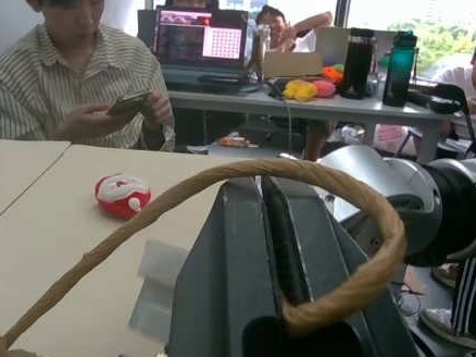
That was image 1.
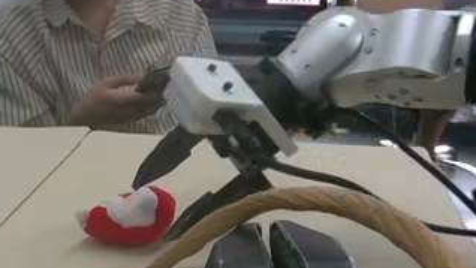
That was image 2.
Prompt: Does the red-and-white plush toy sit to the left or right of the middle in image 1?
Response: Left.

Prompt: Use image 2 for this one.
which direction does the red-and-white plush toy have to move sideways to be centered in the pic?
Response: Right.

